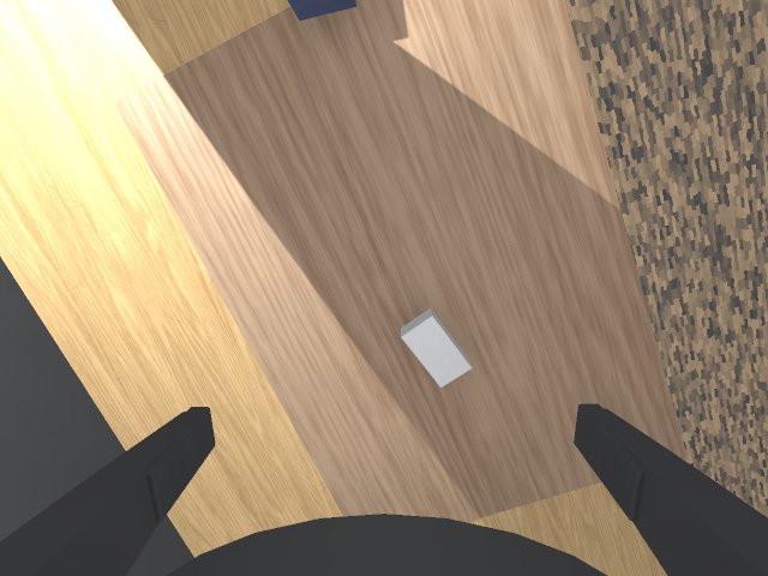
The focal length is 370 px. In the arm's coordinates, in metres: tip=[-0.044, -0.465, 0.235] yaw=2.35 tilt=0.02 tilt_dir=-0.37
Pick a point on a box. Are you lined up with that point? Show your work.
Box: pixel (435, 348)
Spot straight below the gripper: (398, 254)
Error right in the image ≈ 0.037 m
Error up in the image ≈ -0.096 m
Image right, in the arm's axes = (cos(yaw), sin(yaw)) = (cos(2.35), sin(2.35)) = (-0.703, 0.711)
Image up, in the arm's axes = (-sin(yaw), cos(yaw)) = (-0.711, -0.703)
Move = error right × image right + error up × image up = 0.037 × (-0.703, 0.711) + (-0.096) × (-0.711, -0.703) = (0.042, 0.094) m
New position = tip + move = (-0.044, -0.465) + (0.042, 0.094) = (-0.002, -0.371) m
Distance to move = √(0.042² + 0.094²) = 0.103 m
Lined up (within 0.02 m)? 0.103 ≥ 0.02, so no
